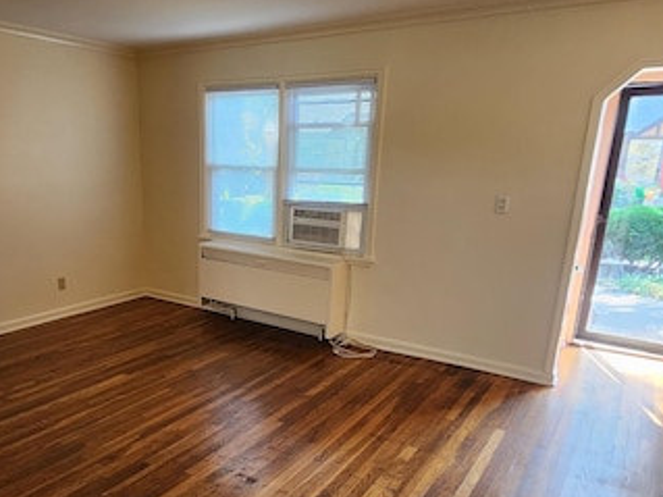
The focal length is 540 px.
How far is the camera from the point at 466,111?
4057 millimetres

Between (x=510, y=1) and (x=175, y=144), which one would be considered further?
(x=175, y=144)

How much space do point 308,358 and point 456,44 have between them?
244cm

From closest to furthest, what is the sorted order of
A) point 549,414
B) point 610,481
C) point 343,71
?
point 610,481 → point 549,414 → point 343,71

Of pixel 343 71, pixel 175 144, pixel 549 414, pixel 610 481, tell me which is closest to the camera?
pixel 610 481

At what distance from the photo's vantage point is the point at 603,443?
3.15 m

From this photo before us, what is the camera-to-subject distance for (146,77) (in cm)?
542

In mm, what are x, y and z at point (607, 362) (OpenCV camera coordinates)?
(2118, 939, 4502)

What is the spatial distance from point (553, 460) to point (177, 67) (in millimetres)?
4489

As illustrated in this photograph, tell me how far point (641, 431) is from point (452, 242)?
5.53 feet

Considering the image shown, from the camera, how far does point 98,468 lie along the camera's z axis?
97.1 inches

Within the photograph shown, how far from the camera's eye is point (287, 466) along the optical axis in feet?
8.72

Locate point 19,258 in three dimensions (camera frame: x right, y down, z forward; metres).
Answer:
(-2.74, 0.10, 4.45)

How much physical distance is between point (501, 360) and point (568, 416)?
0.70 m

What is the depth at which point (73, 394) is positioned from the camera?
326 cm

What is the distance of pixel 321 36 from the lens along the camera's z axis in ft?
14.8

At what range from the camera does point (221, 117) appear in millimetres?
5148

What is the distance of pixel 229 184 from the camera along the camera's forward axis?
5.20 m

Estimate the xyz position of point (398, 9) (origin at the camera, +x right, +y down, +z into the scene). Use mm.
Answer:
(395, -1555, 3983)

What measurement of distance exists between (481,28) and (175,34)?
2406 millimetres

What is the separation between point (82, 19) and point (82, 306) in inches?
99.4

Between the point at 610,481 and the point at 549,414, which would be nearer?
the point at 610,481

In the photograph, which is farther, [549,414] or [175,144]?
[175,144]
